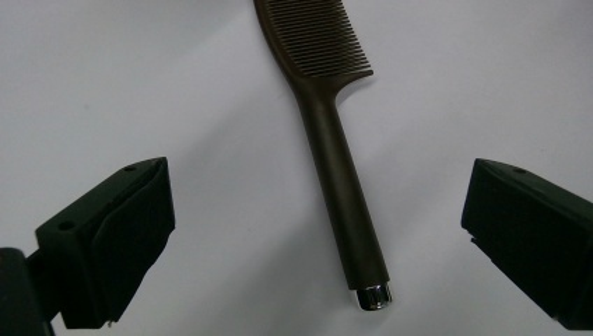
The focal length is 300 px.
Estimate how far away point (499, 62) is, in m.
0.175
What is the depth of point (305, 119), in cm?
15.8
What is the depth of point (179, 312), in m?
0.147
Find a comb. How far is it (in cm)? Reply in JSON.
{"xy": [312, 39], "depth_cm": 17.1}
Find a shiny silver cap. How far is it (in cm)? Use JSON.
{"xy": [374, 297], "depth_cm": 12.8}
